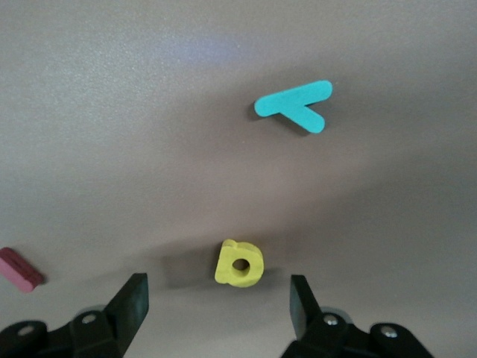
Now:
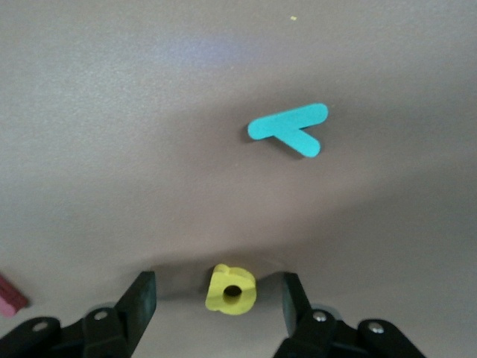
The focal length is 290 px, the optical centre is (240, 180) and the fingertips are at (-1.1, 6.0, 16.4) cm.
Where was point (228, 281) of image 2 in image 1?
[236, 255]
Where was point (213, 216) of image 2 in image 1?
[221, 193]
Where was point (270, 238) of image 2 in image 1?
[277, 214]
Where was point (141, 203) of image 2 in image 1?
[151, 181]
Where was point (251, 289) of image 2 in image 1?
[259, 262]
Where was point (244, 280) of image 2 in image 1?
[252, 253]
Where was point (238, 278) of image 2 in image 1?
[245, 252]
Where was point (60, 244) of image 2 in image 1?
[73, 223]
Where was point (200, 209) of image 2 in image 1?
[208, 186]
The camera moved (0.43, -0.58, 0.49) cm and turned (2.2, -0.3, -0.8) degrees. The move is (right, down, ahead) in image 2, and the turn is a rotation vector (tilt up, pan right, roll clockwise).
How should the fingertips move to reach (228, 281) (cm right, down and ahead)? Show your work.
Match in image 1: (236, 255)
Lens distortion: small
Without the rotation = (236, 255) rotated by (-2.2, 0.3, 0.8) degrees = (236, 267)
Disparity in y = 267 - 281 = -14 px
Pixels from centre = 267 - 180 = 87 px
Depth = (focal length · move down - pixels from centre · move ahead) / disparity = (290 · (-0.58) - 87 · 0.49) / (-14) = (-168.2 - 42.63) / (-14) = -210.83 / (-14) = 15.1 cm
Right of the camera = (x - centre x) · depth / focal length = (228 - 240) · 15.1 / 290 = -0.6 cm
Down from the camera = (y - centre y) · depth / focal length = (281 - 180) · 15.1 / 290 = 5.3 cm
Offset = (right, down, depth) - fingertips = (-0.6, 5.3, 15.1) - (-1.1, 6.0, 16.4) = (0.5, -0.7, -1.3) cm
Would the fingertips close on that exact spot? yes
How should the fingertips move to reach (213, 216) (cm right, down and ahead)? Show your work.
Match in image 1: (221, 193)
Lens distortion: small
Without the rotation = (221, 193) rotated by (-2.2, 0.3, 0.8) degrees = (222, 204)
Disparity in y = 204 - 216 = -12 px
Pixels from centre = 204 - 180 = 24 px
Depth = (focal length · move down - pixels from centre · move ahead) / disparity = (290 · (-0.58) - 24 · 0.49) / (-12) = (-168.2 - 11.76) / (-12) = -179.96 / (-12) = 15.0 cm
Right of the camera = (x - centre x) · depth / focal length = (213 - 240) · 15.0 / 290 = -1.4 cm
Down from the camera = (y - centre y) · depth / focal length = (216 - 180) · 15.0 / 290 = 1.9 cm
Offset = (right, down, depth) - fingertips = (-1.4, 1.9, 15.0) - (-1.1, 6.0, 16.4) = (-0.3, -4.1, -1.4) cm
Would the fingertips close on that exact spot? no
